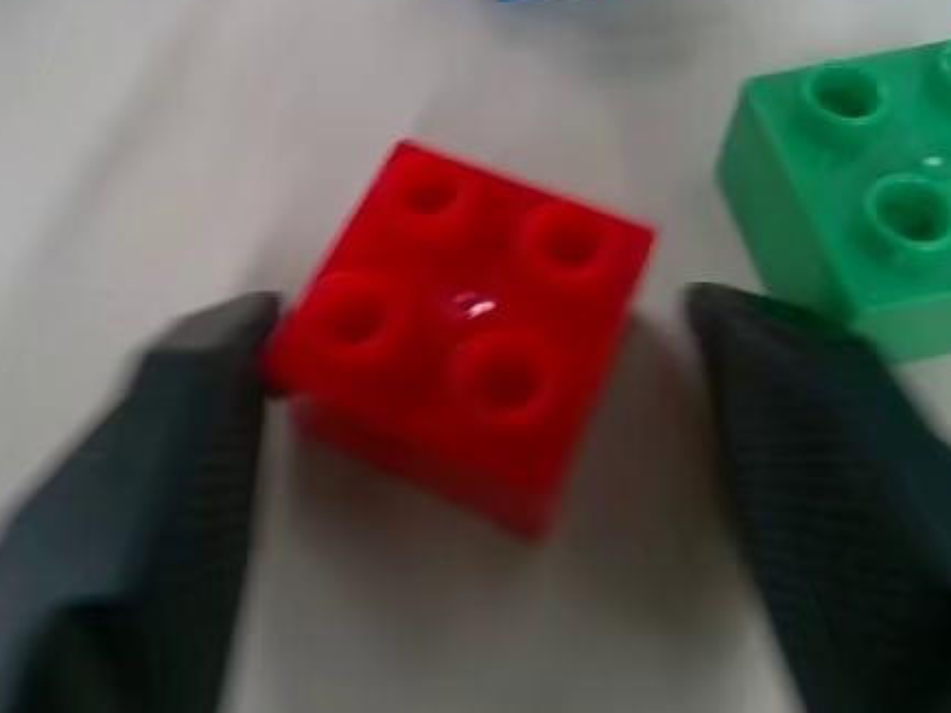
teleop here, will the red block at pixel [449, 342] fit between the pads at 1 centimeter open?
No.
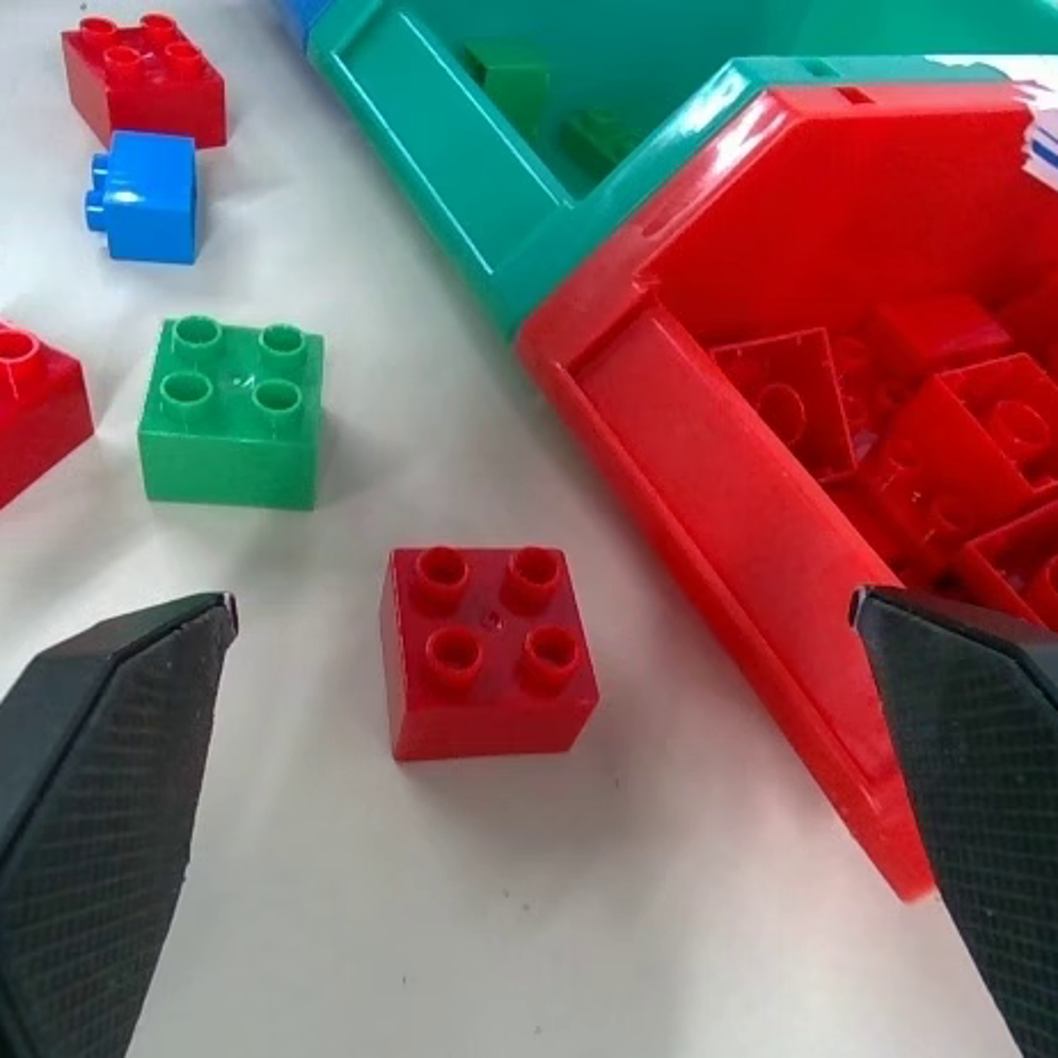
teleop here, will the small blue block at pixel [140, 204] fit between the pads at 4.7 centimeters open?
Yes.
